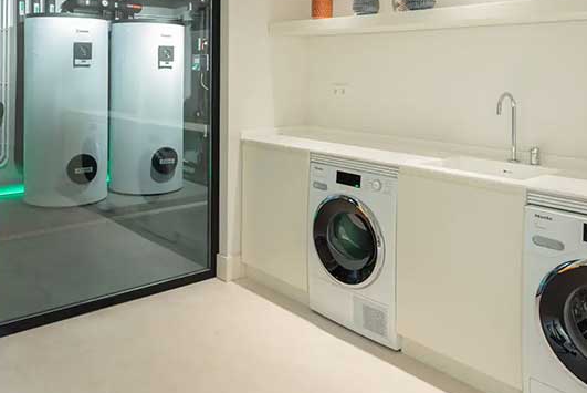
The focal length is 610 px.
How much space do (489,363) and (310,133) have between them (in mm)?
2063

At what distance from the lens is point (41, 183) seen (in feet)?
10.6

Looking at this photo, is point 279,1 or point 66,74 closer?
point 66,74

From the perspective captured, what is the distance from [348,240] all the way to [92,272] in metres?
1.54

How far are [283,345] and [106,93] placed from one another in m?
1.73

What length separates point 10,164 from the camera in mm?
3067

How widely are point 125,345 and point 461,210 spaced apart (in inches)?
70.5

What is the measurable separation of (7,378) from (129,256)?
3.80 feet

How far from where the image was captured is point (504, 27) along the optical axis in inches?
128

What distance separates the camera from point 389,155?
3.32 m

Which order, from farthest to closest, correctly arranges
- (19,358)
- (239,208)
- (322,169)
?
1. (239,208)
2. (322,169)
3. (19,358)

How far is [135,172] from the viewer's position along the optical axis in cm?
369

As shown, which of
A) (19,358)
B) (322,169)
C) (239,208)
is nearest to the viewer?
(19,358)

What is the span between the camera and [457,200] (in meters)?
2.81

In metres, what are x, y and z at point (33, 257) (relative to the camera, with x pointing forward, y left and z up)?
(3.29, 1.45, -0.34)

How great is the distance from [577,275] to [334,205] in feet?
4.40

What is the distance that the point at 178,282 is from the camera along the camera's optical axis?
3980mm

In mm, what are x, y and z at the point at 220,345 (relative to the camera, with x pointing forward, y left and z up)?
(3171, 385, -771)

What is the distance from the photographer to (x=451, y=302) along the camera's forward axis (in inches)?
113

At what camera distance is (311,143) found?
12.4ft

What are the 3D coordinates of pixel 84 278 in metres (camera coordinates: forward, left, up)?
(3.56, 1.25, -0.49)

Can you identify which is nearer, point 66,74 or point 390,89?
point 66,74

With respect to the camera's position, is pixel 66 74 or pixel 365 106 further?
pixel 365 106
